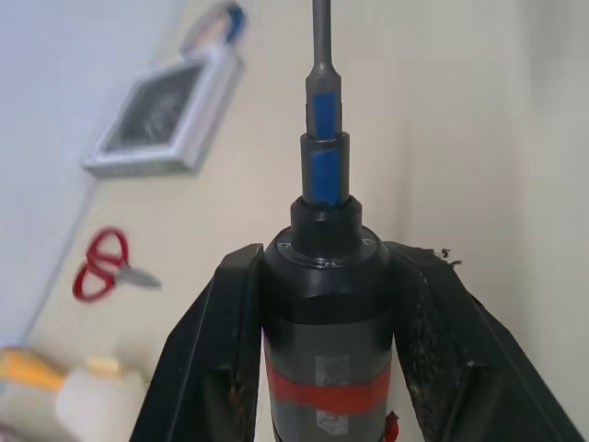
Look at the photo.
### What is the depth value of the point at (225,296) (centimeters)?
7.3 centimeters

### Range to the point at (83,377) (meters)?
0.283 meters

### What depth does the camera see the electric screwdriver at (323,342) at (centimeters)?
8.0 centimeters

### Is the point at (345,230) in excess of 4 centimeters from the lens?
yes

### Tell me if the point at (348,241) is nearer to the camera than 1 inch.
no

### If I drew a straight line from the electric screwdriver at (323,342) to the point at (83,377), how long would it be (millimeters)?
285 millimeters

